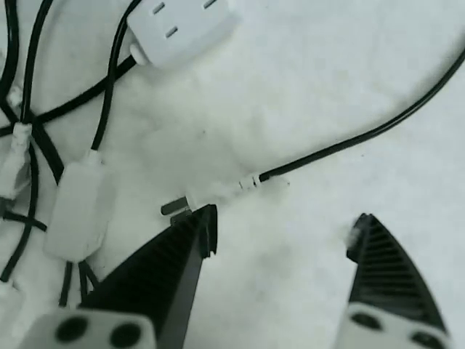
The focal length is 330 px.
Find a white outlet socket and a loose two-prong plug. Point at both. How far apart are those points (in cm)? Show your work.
White outlet socket: pixel (182, 22), depth: about 14.8 cm
Loose two-prong plug: pixel (225, 188), depth: about 17.8 cm
Difference across the image: about 7.8 cm
Depth difference = 17.8 - 14.8 = 3.0 cm
Total distance = sqrt(difference across the image^2 + depth difference^2) = sqrt(7.8^2 + 3.0^2) = 8.4 cm
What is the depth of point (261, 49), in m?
0.164
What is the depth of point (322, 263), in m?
0.176
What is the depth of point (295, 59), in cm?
16.2
